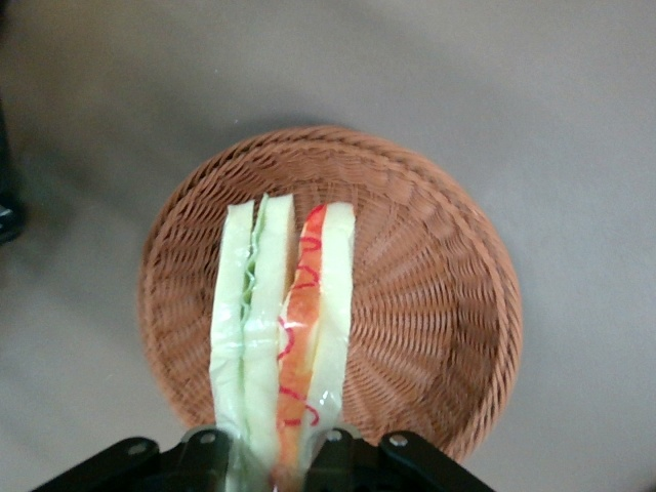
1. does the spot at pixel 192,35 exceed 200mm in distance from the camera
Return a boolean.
True
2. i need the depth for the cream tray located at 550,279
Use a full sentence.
I don't see the cream tray anywhere in the frame.
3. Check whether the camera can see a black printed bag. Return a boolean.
False
